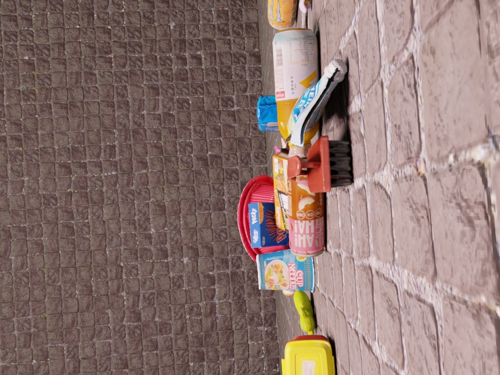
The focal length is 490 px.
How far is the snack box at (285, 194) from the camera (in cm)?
88.7
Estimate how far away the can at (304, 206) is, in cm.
76.8
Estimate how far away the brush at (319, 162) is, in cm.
61.1
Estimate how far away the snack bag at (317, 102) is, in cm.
62.3
